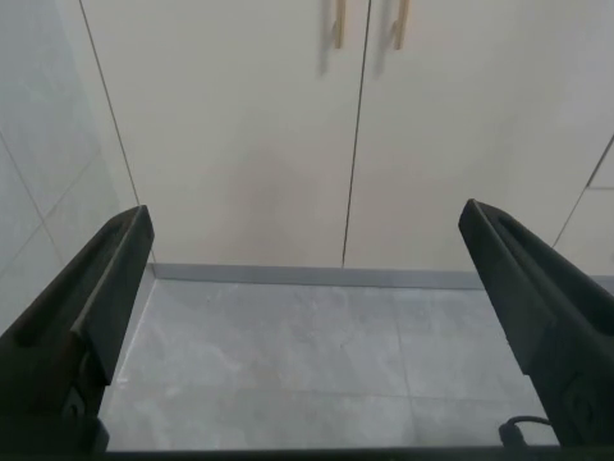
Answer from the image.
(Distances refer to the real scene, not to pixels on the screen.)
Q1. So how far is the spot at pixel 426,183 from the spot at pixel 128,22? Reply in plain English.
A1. They're about 53.4 cm apart.

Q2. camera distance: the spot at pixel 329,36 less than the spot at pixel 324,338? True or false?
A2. True

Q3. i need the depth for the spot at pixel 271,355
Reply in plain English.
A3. About 83.0 cm from the camera.

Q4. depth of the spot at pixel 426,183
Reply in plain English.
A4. Looks like 74.4 cm.

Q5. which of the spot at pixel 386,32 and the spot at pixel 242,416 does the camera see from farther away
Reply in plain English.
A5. The spot at pixel 242,416 is further.

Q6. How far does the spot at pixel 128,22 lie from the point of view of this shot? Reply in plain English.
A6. The depth is 56.5 cm.

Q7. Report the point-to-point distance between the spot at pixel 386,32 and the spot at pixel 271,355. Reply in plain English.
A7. That's roughly 60.7 cm.

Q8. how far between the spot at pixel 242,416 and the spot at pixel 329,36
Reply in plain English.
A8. Just about 63.9 cm.

